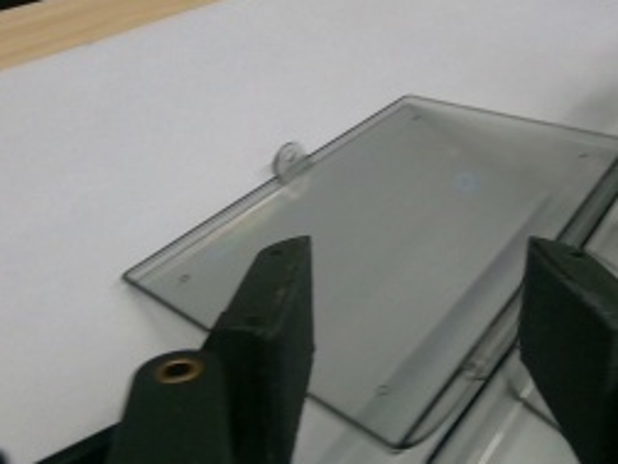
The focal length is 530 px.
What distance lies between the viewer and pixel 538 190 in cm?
26.0

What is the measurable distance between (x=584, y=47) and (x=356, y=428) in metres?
0.338

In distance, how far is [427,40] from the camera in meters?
0.358

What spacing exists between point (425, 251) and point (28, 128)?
19.2 centimetres

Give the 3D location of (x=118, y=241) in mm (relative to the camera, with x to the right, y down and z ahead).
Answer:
(-74, 4, 220)

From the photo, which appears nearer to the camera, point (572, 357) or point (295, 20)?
point (572, 357)

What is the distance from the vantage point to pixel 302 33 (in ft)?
1.146

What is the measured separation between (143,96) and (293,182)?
0.098 meters

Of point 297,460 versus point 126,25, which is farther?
point 126,25

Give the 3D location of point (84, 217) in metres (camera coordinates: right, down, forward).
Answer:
(-0.090, -0.006, 0.228)

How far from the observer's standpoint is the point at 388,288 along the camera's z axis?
0.694 ft

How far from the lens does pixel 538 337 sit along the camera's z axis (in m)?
0.086

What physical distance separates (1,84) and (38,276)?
132 mm

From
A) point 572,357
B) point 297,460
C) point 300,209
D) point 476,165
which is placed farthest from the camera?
point 476,165

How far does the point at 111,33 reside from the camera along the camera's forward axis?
0.370 meters

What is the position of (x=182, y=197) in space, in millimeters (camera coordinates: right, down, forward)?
(-54, -15, 239)

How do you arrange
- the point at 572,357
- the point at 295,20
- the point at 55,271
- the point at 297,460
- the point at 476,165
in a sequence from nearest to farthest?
the point at 572,357, the point at 297,460, the point at 55,271, the point at 476,165, the point at 295,20

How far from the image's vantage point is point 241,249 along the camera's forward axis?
8.70 inches

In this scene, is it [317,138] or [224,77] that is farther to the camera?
[224,77]

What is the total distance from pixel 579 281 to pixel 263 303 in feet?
0.160

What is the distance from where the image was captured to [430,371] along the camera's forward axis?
7.37 inches

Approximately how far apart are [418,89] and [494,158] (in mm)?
69

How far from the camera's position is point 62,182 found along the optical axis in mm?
241
